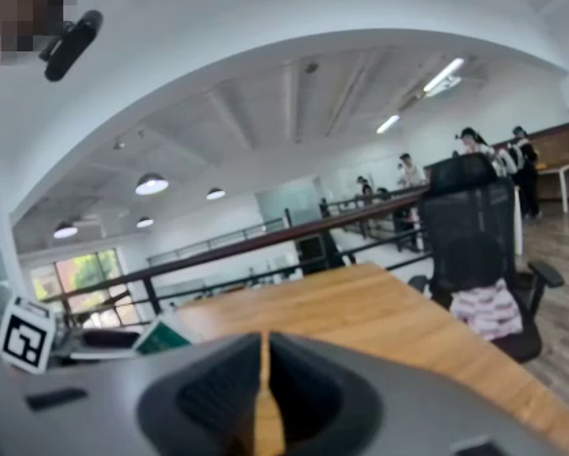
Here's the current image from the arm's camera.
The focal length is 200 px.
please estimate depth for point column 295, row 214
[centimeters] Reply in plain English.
The camera is separated from point column 295, row 214 by 672.0 cm.

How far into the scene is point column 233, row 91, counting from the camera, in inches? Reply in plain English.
From the lens, point column 233, row 91 is about 131.5 in away.

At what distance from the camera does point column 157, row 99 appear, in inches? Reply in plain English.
From the viewpoint of this photo, point column 157, row 99 is 42.8 in away.

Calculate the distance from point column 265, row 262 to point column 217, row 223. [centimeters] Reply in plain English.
Measured in 3D, the distance from point column 265, row 262 to point column 217, row 223 is 201.1 cm.

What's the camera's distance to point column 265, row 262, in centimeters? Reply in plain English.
From where the picture was taken, point column 265, row 262 is about 615.0 cm away.

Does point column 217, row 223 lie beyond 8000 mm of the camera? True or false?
false

